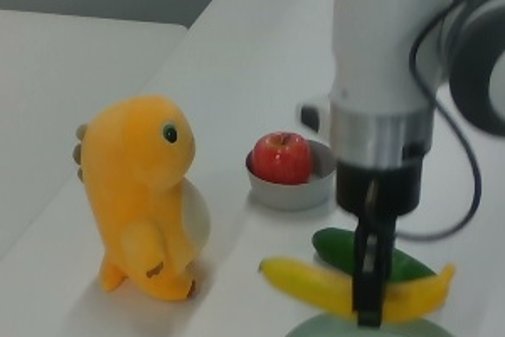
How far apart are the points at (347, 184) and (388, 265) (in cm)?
9.0
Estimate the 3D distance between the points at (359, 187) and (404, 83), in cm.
10.3
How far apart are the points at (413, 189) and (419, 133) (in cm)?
5.7
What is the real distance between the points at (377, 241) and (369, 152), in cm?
8.9
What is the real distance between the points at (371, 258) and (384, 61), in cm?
17.5
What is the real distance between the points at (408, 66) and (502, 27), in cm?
10.3
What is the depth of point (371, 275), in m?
0.895
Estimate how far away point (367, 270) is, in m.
0.890
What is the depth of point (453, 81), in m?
0.757
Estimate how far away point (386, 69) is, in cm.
81.6
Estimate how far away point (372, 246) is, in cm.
89.7
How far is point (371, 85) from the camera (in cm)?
82.8
